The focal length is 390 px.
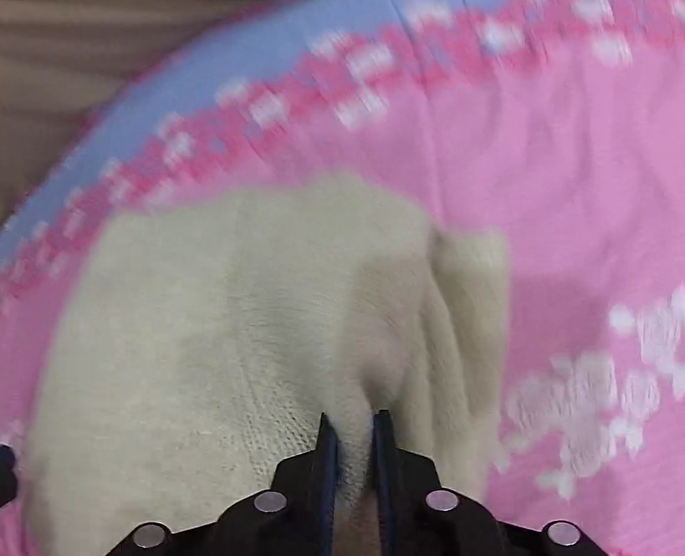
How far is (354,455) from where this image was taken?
0.097 metres

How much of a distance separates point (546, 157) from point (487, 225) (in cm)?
5.9

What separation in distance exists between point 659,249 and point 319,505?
19.1cm

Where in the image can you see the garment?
(228, 334)

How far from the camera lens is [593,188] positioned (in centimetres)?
17.6

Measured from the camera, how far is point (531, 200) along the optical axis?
18.9 cm

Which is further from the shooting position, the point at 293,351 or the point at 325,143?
the point at 325,143

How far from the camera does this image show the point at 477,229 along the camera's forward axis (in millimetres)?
194

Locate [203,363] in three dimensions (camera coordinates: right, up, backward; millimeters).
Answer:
(-54, -32, -143)

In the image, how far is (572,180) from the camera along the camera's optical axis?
0.601 feet

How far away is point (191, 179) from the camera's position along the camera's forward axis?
0.326 m

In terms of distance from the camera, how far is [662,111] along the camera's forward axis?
0.175m

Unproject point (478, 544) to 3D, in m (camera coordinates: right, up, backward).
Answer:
(0.024, -0.047, -0.056)

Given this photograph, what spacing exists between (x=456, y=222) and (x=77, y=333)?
21.9 centimetres

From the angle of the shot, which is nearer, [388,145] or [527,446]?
[527,446]

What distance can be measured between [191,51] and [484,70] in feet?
1.539

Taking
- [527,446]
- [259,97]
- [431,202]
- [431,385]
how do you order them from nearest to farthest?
1. [431,385]
2. [527,446]
3. [431,202]
4. [259,97]

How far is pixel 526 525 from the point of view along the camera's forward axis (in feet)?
0.416
